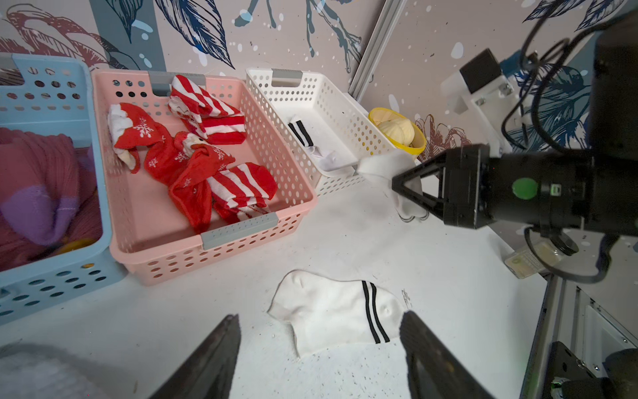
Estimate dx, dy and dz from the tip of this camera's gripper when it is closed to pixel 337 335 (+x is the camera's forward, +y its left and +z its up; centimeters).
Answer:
(18.5, -2.5, -11.4)

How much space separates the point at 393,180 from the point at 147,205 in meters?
0.318

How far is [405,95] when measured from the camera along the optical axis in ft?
2.265

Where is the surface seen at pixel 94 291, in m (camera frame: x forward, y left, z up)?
(0.227, 0.227, -0.092)

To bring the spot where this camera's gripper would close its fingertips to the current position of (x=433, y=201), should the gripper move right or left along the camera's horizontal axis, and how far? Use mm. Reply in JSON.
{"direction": "right", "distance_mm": 115}

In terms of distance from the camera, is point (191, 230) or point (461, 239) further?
point (461, 239)

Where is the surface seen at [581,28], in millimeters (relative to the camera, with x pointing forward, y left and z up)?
(414, -490, 290)

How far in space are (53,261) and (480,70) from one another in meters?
0.373

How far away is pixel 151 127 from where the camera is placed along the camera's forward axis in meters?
0.300

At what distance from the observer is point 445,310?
1.170 ft

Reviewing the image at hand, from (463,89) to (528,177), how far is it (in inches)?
3.63

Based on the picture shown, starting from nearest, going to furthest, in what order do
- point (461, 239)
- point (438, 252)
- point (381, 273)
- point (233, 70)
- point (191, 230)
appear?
point (191, 230)
point (381, 273)
point (438, 252)
point (461, 239)
point (233, 70)

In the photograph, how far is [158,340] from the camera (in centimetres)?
22.1

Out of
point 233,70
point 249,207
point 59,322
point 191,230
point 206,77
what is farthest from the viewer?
point 233,70

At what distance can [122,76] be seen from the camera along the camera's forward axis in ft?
1.056

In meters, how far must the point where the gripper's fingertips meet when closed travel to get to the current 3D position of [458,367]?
0.051

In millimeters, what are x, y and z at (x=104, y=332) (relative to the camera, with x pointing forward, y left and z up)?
(212, 202, -122)

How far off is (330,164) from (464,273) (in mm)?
325

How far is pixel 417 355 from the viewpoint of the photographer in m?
0.080

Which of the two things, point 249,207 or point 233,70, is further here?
point 233,70

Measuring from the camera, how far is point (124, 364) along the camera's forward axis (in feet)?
0.667

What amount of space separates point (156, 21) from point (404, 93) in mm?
628

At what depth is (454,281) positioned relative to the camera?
0.402 meters

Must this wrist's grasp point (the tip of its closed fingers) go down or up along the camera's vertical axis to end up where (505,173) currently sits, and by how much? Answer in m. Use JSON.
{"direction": "up", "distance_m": 0.067}

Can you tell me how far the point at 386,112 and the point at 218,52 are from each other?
1.420 ft

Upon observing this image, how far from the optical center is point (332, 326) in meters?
0.285

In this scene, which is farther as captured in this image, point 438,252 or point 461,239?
point 461,239
